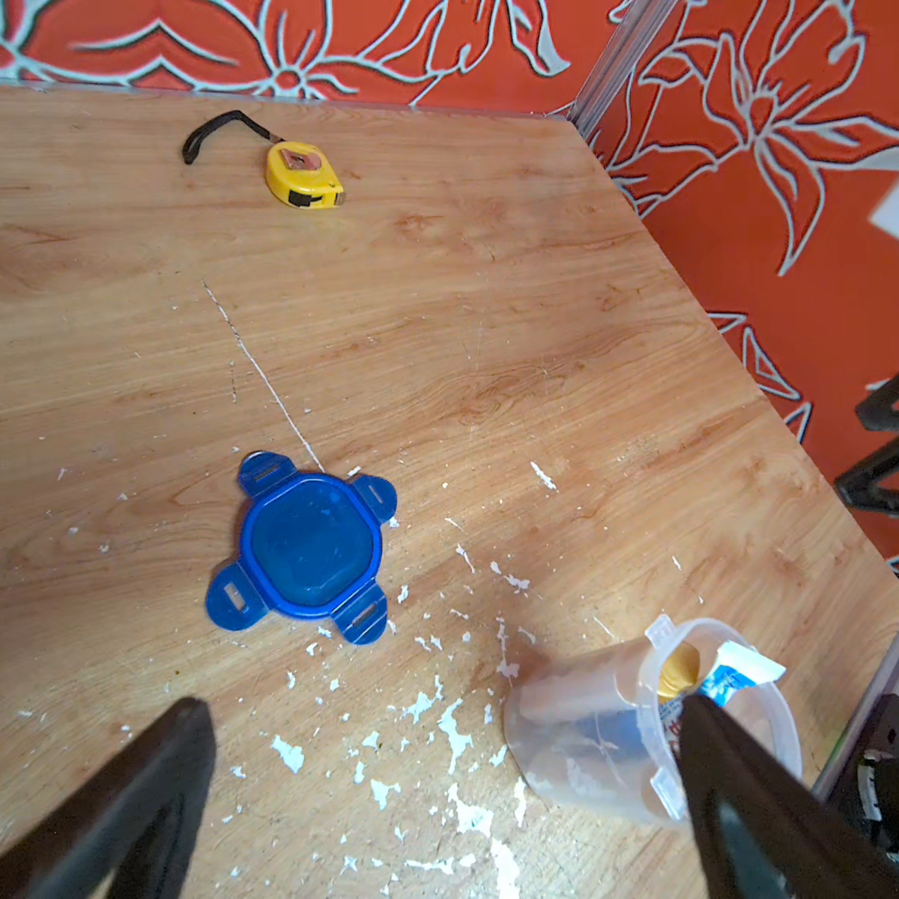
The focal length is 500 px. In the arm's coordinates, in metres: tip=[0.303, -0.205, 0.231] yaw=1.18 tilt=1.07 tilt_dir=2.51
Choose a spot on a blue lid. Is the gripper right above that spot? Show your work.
Blue lid: at (303, 569)
Where the gripper would land: (281, 750)
Gap right in the picture ≈ -0.002 m
Gap up in the picture ≈ 0.087 m
Picture right, in the arm's axes = (cos(yaw), sin(yaw)) = (cos(1.18), sin(1.18)) = (0.381, 0.925)
Picture up, in the arm's axes = (-sin(yaw), cos(yaw)) = (-0.925, 0.381)
Move = gap right · picture right + gap up · picture up = -0.002 · (0.381, 0.925) + 0.087 · (-0.925, 0.381) = (-0.081, 0.031) m
Goal = tip + move = (0.303, -0.205) + (-0.081, 0.031) = (0.222, -0.174) m
Distance to move = √((-0.081)² + 0.031²) = 0.087 m
Lined up (within 0.02 m)? 0.087 ≥ 0.02, so no
